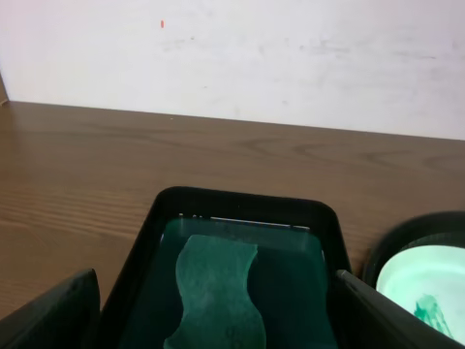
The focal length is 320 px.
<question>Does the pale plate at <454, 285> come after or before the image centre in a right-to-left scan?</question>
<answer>before</answer>
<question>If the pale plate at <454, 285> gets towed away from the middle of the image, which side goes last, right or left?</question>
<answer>left</answer>
